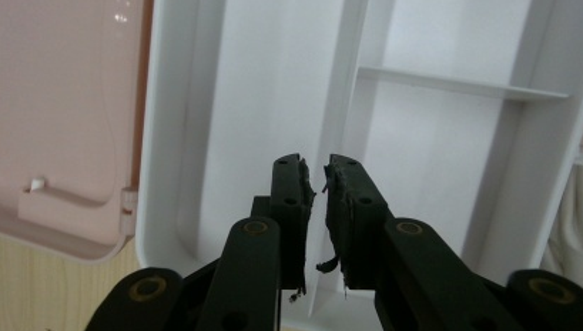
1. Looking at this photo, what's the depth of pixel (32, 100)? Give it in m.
Approximately 0.201 m.
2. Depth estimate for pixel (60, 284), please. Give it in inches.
Approximately 11.7 in.
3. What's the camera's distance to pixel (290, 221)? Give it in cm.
Approximately 8.1 cm.
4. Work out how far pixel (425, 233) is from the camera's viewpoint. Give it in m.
Approximately 0.069 m.
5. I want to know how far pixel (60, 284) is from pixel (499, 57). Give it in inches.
Approximately 15.5 in.
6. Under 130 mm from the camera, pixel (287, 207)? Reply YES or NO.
YES.
